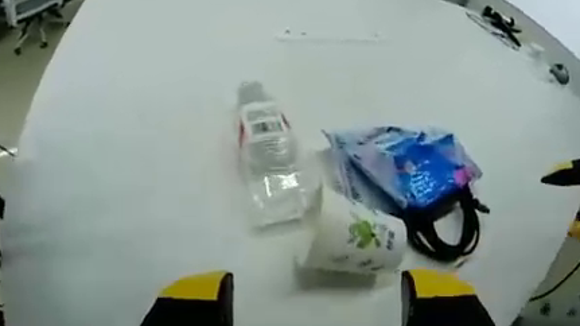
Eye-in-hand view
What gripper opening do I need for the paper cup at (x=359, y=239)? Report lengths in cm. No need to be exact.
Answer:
6 centimeters
